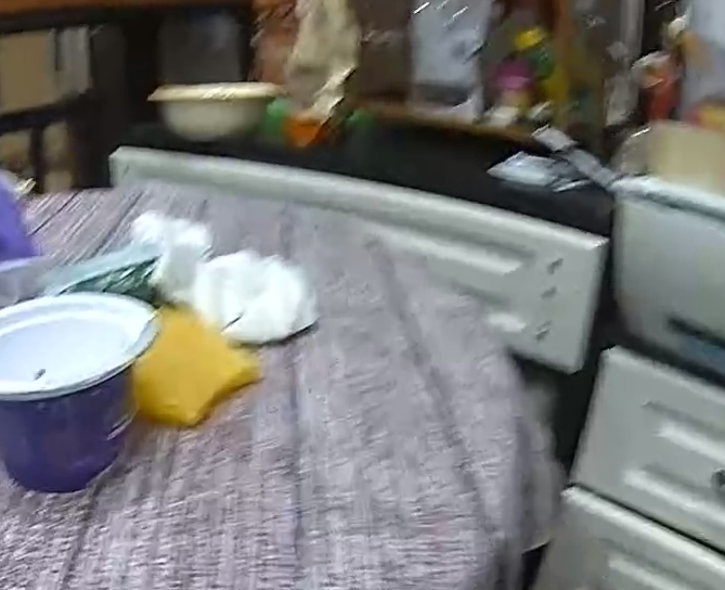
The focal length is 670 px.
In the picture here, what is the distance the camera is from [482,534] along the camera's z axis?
252 mm

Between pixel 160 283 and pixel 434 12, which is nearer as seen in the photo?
pixel 160 283

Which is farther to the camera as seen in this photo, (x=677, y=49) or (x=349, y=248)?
(x=677, y=49)

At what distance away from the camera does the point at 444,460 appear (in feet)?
0.970

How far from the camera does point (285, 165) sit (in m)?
0.876

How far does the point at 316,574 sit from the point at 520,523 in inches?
4.36

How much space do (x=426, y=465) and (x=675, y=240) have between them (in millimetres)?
419

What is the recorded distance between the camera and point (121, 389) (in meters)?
0.255

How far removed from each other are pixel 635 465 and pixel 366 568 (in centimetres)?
56.3

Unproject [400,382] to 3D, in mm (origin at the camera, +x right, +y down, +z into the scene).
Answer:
(21, 47, 361)

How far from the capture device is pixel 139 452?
283 millimetres

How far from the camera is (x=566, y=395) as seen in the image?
2.408 feet

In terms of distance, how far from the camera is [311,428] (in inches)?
12.33

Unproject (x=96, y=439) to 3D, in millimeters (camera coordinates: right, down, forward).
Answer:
(-107, 57, 251)

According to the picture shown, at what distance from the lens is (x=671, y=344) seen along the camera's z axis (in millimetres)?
638

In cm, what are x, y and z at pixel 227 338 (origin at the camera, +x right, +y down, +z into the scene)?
(-7.9, 2.5, 38.4)

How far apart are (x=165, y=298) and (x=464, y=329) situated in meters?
0.190

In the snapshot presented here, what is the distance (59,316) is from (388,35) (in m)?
0.870

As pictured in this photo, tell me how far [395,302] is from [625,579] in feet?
1.640

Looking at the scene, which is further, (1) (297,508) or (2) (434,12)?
(2) (434,12)

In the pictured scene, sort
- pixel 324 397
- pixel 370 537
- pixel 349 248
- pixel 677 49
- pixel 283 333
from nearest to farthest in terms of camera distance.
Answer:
1. pixel 370 537
2. pixel 324 397
3. pixel 283 333
4. pixel 349 248
5. pixel 677 49

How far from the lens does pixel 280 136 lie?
934 mm

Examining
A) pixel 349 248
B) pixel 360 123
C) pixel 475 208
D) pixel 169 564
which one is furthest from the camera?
pixel 360 123
